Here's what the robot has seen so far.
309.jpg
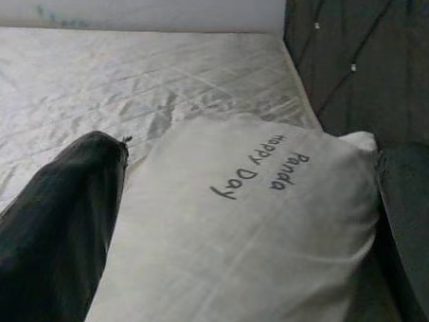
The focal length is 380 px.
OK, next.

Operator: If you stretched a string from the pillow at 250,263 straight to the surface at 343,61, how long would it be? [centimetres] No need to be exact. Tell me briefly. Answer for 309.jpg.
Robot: About 47 centimeters, straight-line.
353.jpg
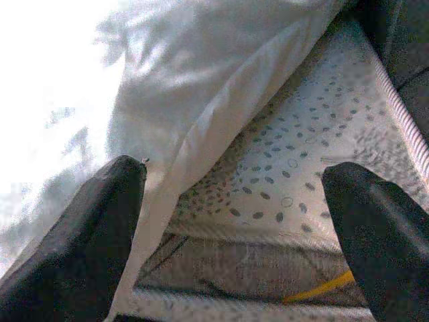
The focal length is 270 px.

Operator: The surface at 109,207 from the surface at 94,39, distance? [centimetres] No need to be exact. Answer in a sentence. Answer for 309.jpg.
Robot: It's about 127 centimeters.
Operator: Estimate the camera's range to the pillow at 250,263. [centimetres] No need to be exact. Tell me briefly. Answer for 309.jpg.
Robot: About 34 centimeters from the camera.
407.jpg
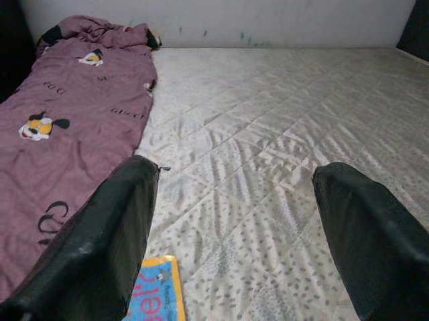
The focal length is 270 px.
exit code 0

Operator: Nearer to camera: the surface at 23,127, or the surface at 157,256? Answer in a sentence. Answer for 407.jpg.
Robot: Pretty sure it's the surface at 157,256.
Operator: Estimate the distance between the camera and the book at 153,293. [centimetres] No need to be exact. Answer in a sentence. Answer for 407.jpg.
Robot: It's about 38 centimeters away.
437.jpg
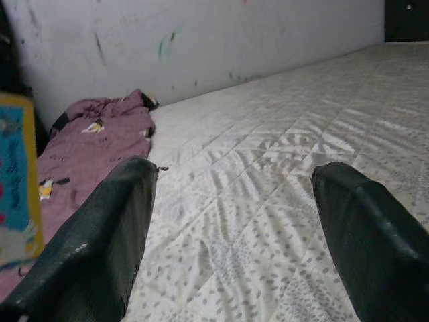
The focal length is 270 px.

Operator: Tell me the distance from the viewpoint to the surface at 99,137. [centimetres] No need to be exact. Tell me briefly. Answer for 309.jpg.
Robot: Somewhere near 9 centimeters.
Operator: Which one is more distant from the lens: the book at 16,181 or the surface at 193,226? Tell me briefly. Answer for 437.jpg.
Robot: The surface at 193,226.
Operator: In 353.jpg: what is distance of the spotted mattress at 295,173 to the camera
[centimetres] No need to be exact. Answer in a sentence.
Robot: The depth is 22 centimeters.
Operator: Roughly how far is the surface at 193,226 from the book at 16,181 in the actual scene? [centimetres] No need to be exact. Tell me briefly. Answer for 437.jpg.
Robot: About 25 centimeters apart.
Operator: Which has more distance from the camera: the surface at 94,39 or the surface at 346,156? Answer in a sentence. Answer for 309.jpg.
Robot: That would be the surface at 94,39.
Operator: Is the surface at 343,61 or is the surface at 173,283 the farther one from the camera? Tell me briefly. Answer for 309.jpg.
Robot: Looks like the surface at 343,61.
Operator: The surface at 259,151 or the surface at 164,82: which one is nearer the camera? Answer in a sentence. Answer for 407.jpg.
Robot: I'd say the surface at 259,151.
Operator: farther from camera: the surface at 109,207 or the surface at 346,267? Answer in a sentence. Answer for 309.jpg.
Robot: The surface at 346,267 lies farther out.
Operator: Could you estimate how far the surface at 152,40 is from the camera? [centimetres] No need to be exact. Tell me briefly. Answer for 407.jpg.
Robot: 123 centimeters or so.
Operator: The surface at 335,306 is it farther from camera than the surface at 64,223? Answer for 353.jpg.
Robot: yes
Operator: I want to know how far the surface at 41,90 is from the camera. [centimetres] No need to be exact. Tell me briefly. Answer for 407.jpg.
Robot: 84 centimeters.
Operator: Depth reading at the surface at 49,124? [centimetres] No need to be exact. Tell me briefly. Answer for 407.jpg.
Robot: Roughly 71 centimeters from the viewpoint.
